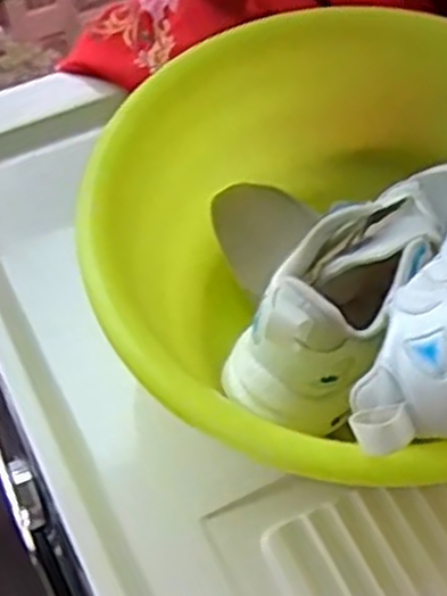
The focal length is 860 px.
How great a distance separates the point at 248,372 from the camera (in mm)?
578

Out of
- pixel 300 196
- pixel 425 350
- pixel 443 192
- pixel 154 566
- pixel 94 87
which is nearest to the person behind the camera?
pixel 425 350

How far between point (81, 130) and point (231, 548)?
0.412m

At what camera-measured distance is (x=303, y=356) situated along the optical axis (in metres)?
0.544

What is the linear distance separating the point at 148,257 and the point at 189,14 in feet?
0.993

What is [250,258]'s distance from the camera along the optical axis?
75.1cm

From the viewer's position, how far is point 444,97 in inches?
28.34

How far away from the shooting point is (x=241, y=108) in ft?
2.326

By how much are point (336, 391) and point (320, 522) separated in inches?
4.41

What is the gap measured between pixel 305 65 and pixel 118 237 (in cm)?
21.3

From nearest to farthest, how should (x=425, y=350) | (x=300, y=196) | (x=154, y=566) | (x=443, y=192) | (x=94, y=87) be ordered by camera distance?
1. (x=425, y=350)
2. (x=443, y=192)
3. (x=300, y=196)
4. (x=94, y=87)
5. (x=154, y=566)

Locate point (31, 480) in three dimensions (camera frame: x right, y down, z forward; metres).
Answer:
(-0.163, 0.156, 0.743)

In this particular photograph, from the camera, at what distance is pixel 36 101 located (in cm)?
85.2

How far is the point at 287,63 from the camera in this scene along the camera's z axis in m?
0.699

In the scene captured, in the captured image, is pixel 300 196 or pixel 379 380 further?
pixel 300 196

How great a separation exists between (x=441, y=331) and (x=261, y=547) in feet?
0.785

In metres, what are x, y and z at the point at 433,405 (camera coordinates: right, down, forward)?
(0.119, 0.060, 0.474)

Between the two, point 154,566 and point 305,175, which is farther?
point 154,566

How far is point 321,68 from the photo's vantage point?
704 millimetres

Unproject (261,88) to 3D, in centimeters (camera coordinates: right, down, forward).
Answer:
(3.1, -16.6, 70.5)

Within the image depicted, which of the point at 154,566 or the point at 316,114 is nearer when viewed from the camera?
the point at 316,114

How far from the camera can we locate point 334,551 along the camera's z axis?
2.014ft

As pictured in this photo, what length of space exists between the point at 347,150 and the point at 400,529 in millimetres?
326
